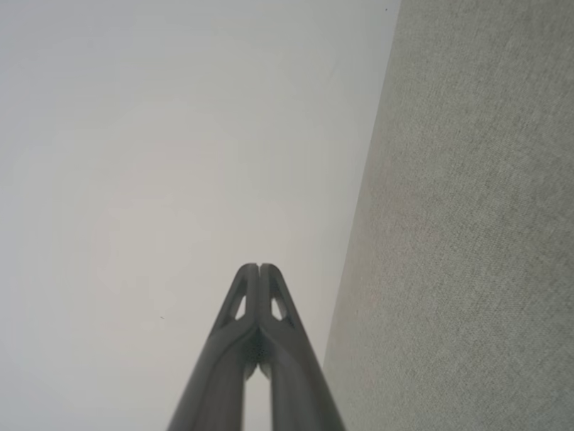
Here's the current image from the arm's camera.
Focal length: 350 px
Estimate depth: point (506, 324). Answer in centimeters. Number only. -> 17.1
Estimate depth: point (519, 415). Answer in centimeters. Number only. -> 16.3
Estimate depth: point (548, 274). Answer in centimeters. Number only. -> 14.9
